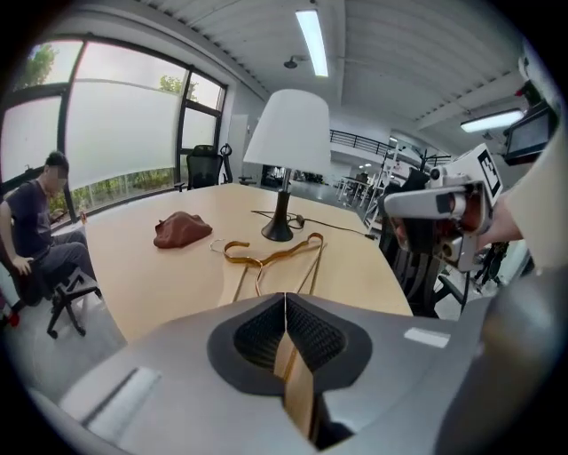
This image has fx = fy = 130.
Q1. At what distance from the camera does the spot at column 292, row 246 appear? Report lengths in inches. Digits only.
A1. 14.4

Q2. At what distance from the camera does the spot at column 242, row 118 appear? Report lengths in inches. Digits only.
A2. 82.3

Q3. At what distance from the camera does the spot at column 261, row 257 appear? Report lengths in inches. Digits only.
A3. 11.8

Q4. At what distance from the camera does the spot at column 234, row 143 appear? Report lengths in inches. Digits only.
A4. 90.8

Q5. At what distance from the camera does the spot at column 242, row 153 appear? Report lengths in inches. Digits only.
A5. 91.7

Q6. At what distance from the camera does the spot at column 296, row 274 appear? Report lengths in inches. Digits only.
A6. 10.6

